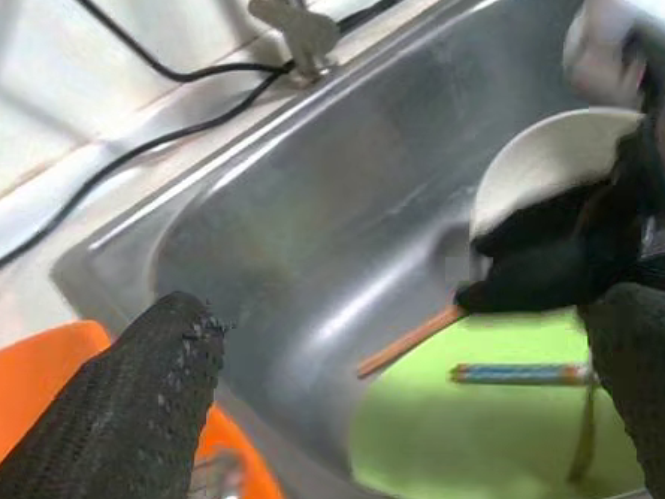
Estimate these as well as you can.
**Question:** Which has the larger depth value, the thin orange stick located at column 407, row 341 or the spot at column 151, row 308?
a. the spot at column 151, row 308
b. the thin orange stick located at column 407, row 341
**Answer:** b

**Question:** Which has the larger depth value, the spot at column 150, row 442 or the spot at column 640, row 23?
a. the spot at column 640, row 23
b. the spot at column 150, row 442
**Answer:** a

**Question:** Which has the larger depth value, the spot at column 27, row 483 or the spot at column 359, row 438?
a. the spot at column 359, row 438
b. the spot at column 27, row 483
**Answer:** a

**Question:** Where along the depth axis is the spot at column 41, row 59, counting from the camera?
a. 29.4 inches
b. 17.5 inches
**Answer:** b

**Question:** Is the separation between the spot at column 431, row 63 and the camera under 10 inches?
a. No
b. Yes
**Answer:** a

**Question:** Any idea how far the thin orange stick located at column 407, row 341 is from the spot at column 359, row 438?
a. 3.5 inches
b. 1.9 inches
**Answer:** a

**Question:** Q: distance between the spot at column 41, row 59 and the spot at column 151, row 308?
a. 79.1 inches
b. 36.1 inches
c. 16.5 inches
d. 173.4 inches
**Answer:** c

